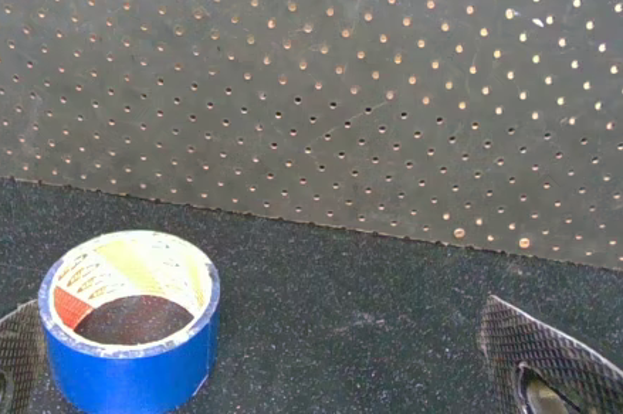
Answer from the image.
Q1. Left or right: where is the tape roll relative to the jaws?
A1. Left.

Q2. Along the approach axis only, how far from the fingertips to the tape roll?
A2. 67 millimetres.

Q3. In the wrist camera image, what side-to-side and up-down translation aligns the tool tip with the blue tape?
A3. 70 millimetres to the left and 113 millimetres down.

